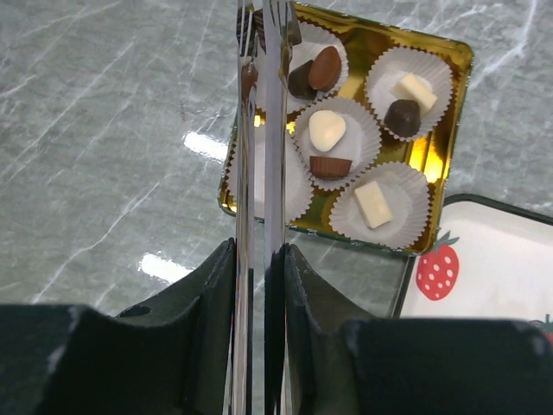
Of pixel <85, 240> and pixel <273, 241>, the one in front from the camera's view is pixel <273, 241>.
As the crow flies, pixel <441, 89> to the gold tin at <450, 60> is 0.022 m.
From the lens, pixel <419, 89> is about 0.285 m away.
Going straight from pixel <150, 60> to the chocolates at <327, 130> covers 0.174 m.
Measured from the camera, the farther of the chocolates at <327, 130> and pixel <331, 318> is the chocolates at <327, 130>.
From the viewpoint of this photo, the gold tin at <450, 60> is 0.271 m away.
Pixel <305, 239> is at a depth of 0.307 m.
